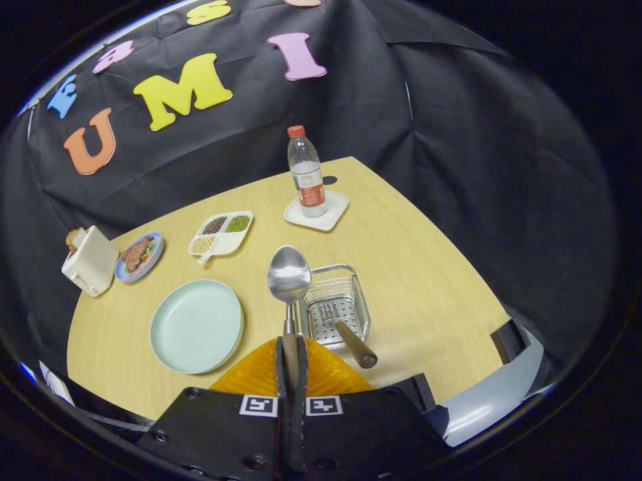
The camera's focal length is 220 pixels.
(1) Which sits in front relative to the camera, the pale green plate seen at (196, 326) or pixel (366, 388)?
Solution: pixel (366, 388)
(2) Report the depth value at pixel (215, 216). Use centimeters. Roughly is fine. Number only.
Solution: 54
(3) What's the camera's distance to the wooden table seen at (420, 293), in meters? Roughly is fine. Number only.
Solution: 0.29
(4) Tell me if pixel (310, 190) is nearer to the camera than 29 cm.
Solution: No.
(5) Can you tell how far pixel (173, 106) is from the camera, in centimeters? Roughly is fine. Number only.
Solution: 50
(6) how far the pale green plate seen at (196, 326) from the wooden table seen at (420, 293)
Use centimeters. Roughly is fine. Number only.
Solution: 36
